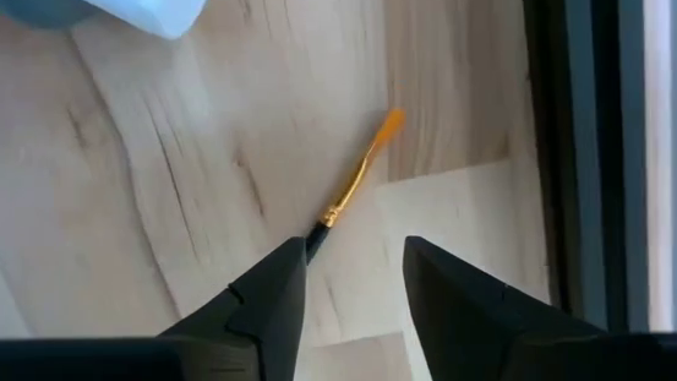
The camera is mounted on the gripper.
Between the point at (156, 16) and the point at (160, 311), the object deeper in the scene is the point at (160, 311).
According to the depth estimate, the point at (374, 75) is 120 millimetres from the camera.
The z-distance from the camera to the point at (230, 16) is 115 millimetres.
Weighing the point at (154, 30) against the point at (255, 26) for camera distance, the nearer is the point at (154, 30).
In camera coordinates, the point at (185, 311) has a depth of 138 millimetres.
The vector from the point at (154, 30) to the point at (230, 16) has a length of 31 millimetres.
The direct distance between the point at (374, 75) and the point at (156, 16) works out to 61 millimetres.
